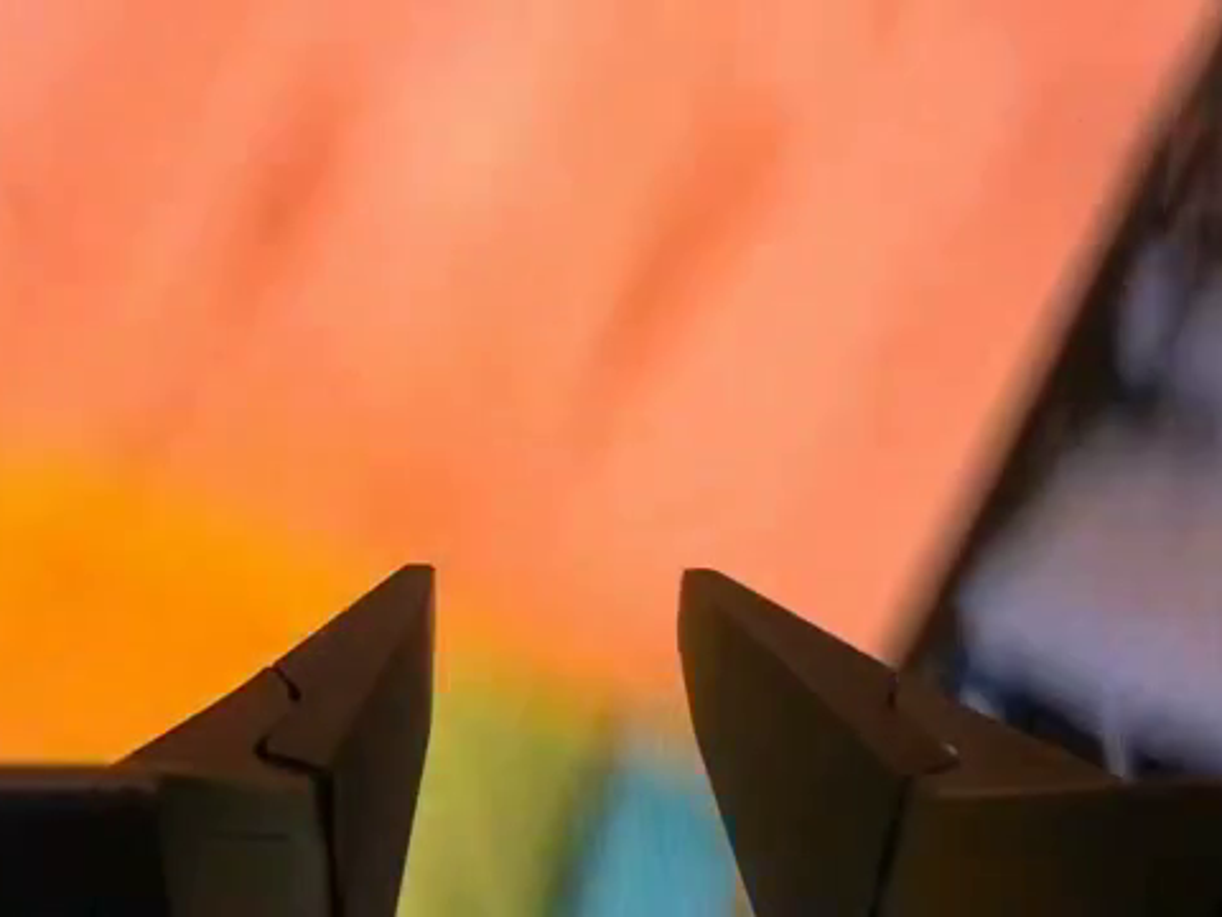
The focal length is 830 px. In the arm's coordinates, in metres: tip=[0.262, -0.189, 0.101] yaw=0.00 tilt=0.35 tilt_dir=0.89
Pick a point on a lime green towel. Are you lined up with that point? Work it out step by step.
Lime green towel: at (518, 816)
Where the gripper would land: (444, 505)
Offset right in the picture: about 0.021 m
Offset up in the picture: about -0.090 m
Picture right, in the arm's axes = (cos(yaw), sin(yaw)) = (cos(0.00), sin(0.00)) = (1.000, 0.000)
Picture up, in the arm's axes = (-sin(yaw), cos(yaw)) = (0.000, 1.000)
Move = offset right * picture right + offset up * picture up = 0.021 * (1.000, 0.000) + (-0.090) * (0.000, 1.000) = (0.021, -0.090) m
Target = tip + move = (0.262, -0.189) + (0.021, -0.090) = (0.283, -0.279) m
Length of the move = sqrt(0.021^2 + (-0.090)^2) = 0.092 m
Lined up (within 0.02 m)? 0.092 >= 0.02, so no
